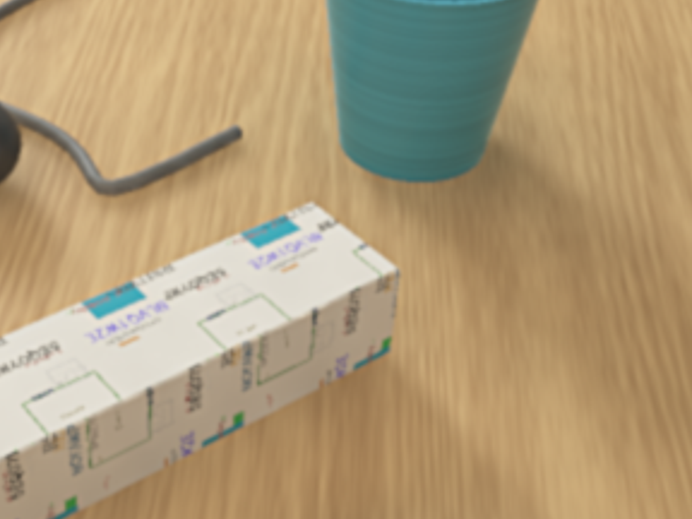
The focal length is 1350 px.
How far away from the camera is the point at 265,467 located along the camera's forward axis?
0.429m

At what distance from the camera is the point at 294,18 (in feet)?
2.164

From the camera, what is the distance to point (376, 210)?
541mm

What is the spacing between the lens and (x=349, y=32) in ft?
1.706

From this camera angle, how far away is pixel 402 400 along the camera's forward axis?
0.458m

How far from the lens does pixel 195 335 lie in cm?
41.9
